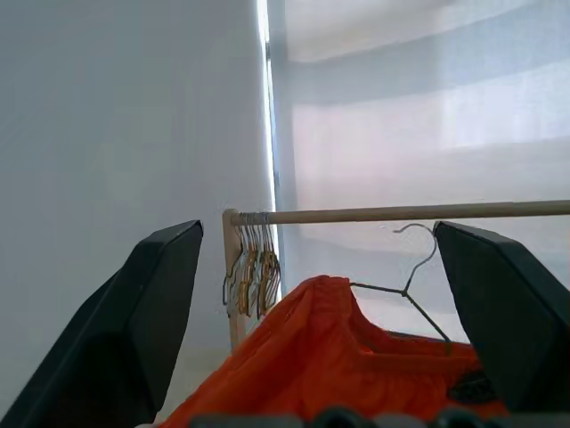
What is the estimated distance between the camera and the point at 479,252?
86mm

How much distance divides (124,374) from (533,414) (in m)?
0.075

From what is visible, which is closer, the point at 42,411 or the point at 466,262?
the point at 42,411

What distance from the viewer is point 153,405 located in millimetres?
74

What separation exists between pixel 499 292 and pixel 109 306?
82 millimetres

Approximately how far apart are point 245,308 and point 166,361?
674 millimetres

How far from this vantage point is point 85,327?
0.205 ft

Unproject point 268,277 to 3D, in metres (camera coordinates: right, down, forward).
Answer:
(-0.036, 0.141, 0.785)

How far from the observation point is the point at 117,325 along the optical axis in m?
0.061

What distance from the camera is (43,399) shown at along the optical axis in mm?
52

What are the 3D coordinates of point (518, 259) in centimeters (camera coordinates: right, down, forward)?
(5.1, 1.0, 7.5)

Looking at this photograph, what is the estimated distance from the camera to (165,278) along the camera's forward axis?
0.077 m

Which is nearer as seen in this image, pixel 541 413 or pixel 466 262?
pixel 541 413

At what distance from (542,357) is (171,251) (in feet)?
0.263

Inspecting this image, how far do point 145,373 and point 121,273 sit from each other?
0.020 m

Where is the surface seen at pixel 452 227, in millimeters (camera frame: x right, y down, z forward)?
(49, 4, 102)

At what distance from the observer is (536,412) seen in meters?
0.067

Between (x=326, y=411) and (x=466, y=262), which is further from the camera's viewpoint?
(x=466, y=262)

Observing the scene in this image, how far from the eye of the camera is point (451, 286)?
10.4 centimetres

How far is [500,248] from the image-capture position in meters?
0.078
